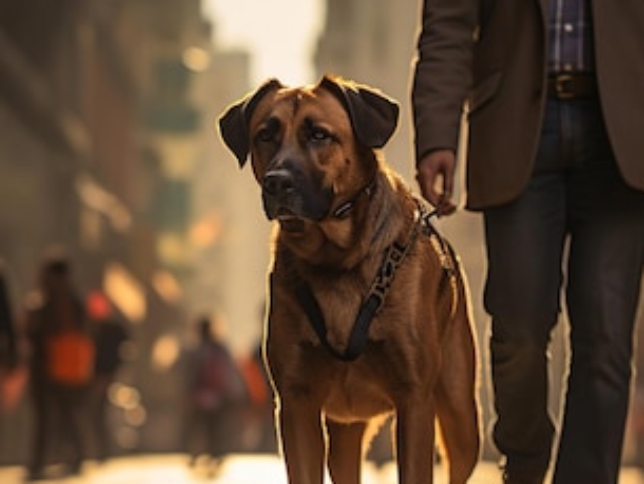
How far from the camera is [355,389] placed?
617cm

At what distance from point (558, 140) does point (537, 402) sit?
0.75 m

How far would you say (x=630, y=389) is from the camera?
7212 millimetres

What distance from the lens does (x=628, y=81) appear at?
711 centimetres

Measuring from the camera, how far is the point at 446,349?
6552mm

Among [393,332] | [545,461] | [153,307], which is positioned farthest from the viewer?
[153,307]

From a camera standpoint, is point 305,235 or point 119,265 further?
point 119,265

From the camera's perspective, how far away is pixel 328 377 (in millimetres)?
6122

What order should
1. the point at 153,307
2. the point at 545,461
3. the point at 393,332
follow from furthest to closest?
the point at 153,307, the point at 545,461, the point at 393,332

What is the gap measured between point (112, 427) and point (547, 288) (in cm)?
3264

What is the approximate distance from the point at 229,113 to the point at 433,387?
0.88m

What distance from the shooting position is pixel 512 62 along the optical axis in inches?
282

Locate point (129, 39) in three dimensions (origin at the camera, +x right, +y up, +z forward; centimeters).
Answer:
(-528, 557, 6918)

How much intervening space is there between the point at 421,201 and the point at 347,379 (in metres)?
0.59

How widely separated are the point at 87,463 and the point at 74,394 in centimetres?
721

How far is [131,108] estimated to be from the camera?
69.1 metres

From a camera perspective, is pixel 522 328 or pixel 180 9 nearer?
pixel 522 328

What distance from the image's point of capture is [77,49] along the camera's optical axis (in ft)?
156

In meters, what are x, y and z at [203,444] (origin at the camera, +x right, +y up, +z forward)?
(-1.38, -2.37, 29.39)

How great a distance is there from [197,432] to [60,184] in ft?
59.6

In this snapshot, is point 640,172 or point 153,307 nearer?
point 640,172

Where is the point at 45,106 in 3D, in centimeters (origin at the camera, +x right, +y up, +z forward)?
(-445, 218, 4058)

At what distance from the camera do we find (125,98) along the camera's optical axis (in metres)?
66.2
